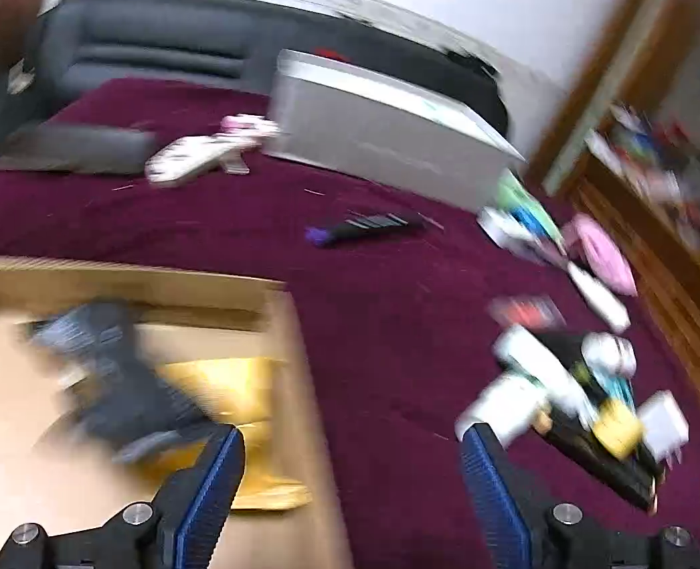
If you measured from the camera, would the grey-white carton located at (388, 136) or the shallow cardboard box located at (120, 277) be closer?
the shallow cardboard box
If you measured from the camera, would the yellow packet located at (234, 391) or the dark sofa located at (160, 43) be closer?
the yellow packet
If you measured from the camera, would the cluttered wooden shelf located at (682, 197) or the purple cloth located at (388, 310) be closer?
the purple cloth
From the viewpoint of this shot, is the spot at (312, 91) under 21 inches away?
yes
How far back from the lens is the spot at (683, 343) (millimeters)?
814 millimeters
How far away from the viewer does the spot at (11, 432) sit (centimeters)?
13.6 centimeters
